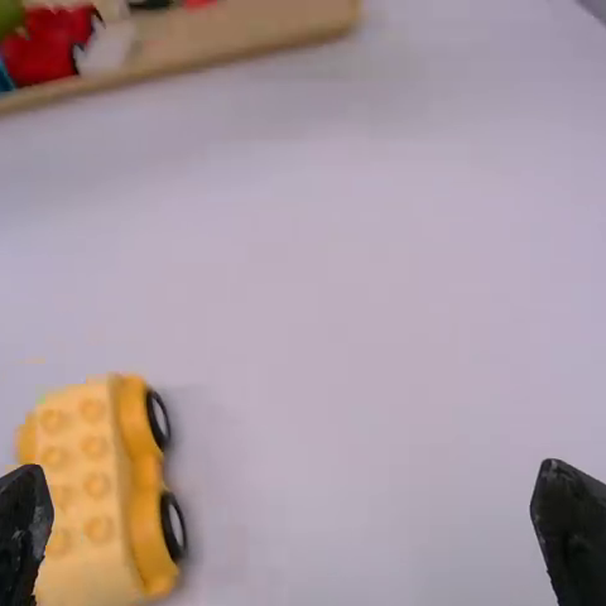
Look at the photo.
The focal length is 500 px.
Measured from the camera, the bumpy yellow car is 19.7 cm away.
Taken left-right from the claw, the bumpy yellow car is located 7.7 cm to the left.
